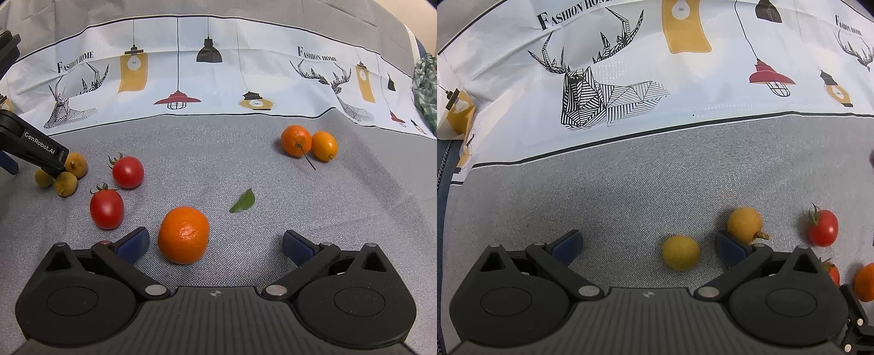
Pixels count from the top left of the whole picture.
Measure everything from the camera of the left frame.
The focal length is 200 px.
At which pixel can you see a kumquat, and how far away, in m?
(324, 146), 0.224 m

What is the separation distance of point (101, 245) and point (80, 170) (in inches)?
5.91

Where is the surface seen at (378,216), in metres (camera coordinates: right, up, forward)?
(0.170, -0.035, 0.162)

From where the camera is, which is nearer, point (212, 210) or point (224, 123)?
point (212, 210)

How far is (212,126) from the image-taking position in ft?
0.899

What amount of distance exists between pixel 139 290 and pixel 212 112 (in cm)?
28.8

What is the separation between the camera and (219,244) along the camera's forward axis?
145mm

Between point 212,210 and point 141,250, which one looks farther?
point 212,210

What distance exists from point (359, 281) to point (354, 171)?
207mm

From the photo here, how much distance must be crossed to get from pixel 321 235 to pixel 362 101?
480 mm

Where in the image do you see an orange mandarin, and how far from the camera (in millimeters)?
(184,235), 120 millimeters

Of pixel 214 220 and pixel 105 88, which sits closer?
pixel 214 220

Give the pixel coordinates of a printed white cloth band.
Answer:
(219, 87)

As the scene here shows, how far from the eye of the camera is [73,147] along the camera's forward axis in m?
0.235

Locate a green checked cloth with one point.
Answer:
(426,93)

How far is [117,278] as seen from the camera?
6.5 cm

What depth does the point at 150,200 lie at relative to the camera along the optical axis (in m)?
0.175

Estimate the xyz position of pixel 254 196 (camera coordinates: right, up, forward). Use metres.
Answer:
(0.034, -0.013, 0.182)

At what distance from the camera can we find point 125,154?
22.3 cm

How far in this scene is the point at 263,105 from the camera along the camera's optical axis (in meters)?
0.331

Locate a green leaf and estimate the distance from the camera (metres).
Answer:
(243, 205), 0.175 metres

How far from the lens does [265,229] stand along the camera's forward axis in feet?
0.516
